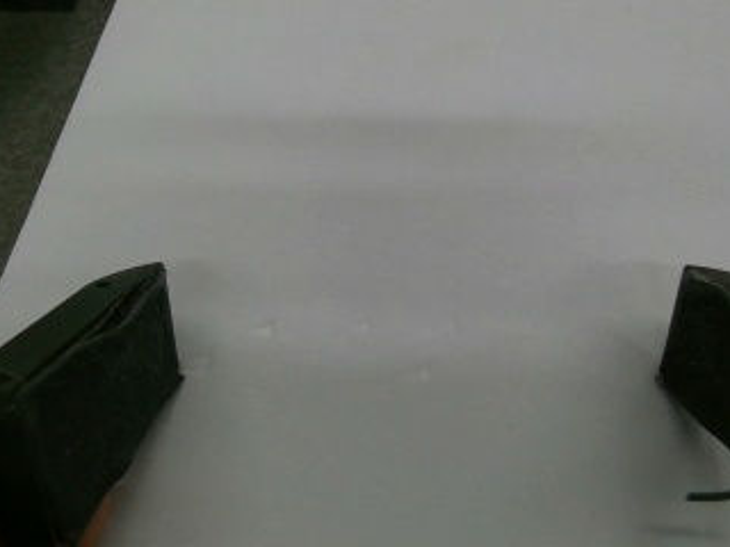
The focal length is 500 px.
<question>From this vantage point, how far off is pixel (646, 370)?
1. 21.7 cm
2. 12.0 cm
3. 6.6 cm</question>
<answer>2</answer>
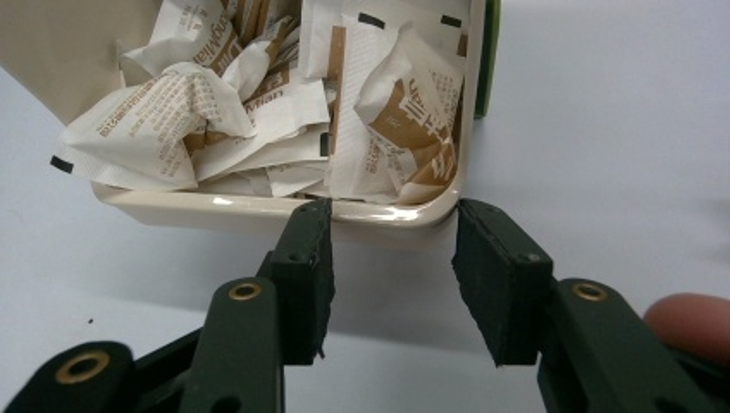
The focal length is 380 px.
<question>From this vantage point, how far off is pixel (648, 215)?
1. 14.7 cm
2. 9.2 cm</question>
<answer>1</answer>
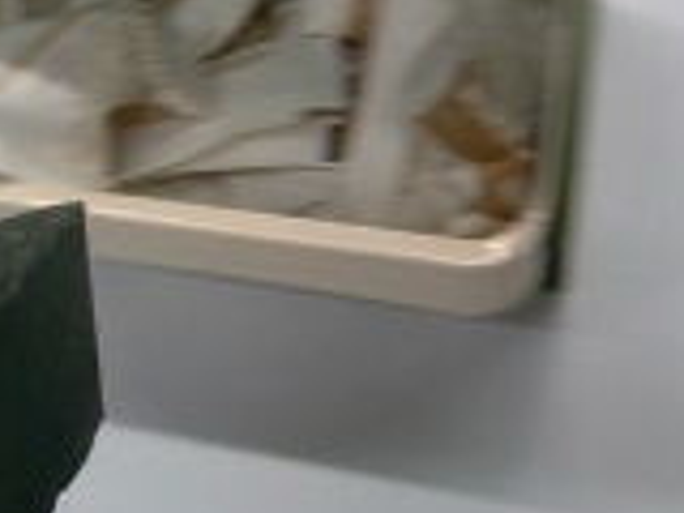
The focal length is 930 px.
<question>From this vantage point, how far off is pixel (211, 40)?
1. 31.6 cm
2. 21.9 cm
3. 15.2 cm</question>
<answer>2</answer>
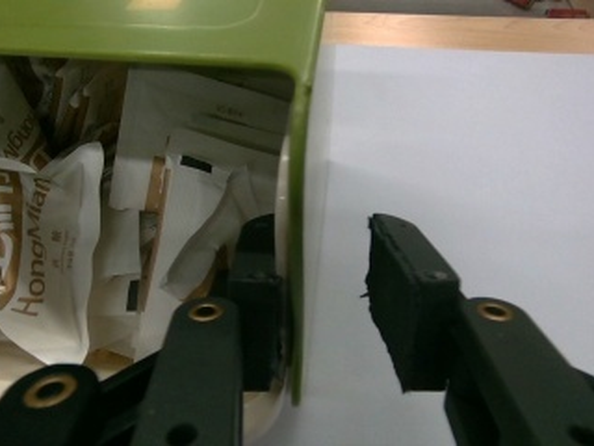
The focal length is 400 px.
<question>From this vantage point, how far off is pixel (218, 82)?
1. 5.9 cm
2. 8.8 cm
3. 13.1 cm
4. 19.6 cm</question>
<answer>3</answer>
